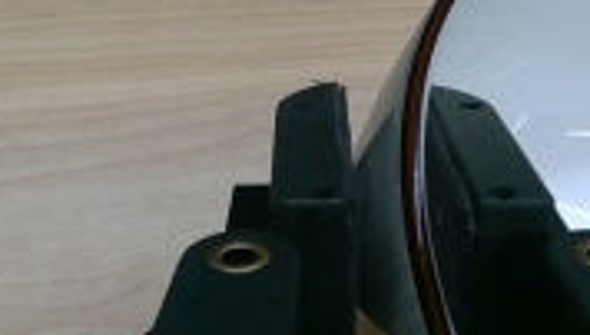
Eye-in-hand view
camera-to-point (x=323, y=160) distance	3.6 inches
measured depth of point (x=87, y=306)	10.4 inches
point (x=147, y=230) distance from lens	11.0 inches
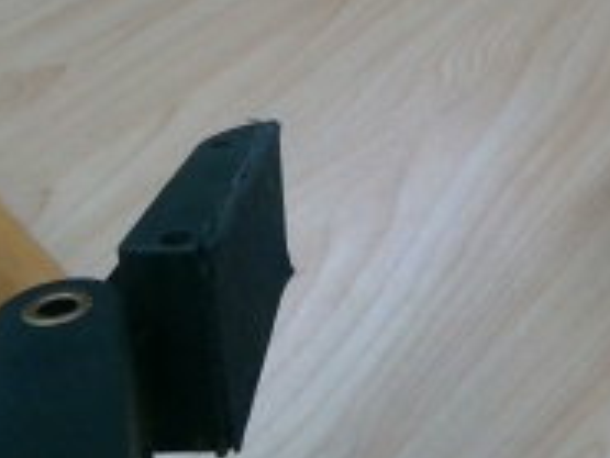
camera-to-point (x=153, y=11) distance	15.0 inches
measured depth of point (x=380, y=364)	9.8 inches
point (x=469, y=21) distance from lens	13.9 inches
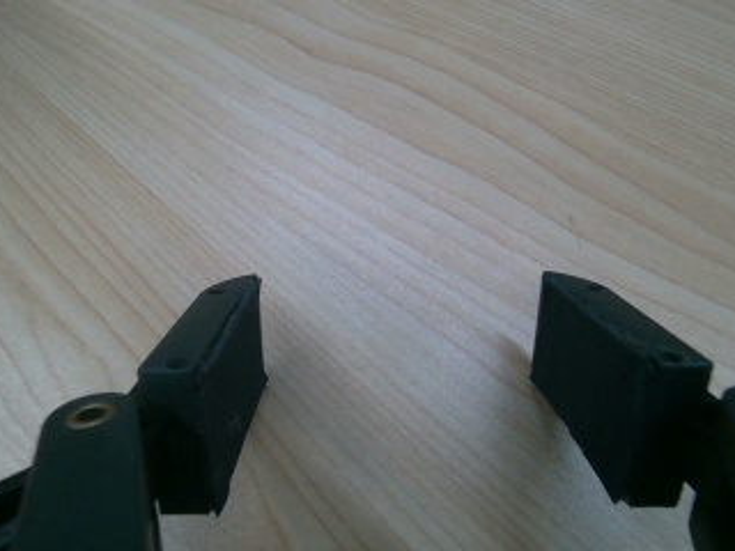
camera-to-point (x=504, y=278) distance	4.8 inches
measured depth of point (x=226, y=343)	2.9 inches
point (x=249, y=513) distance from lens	3.8 inches
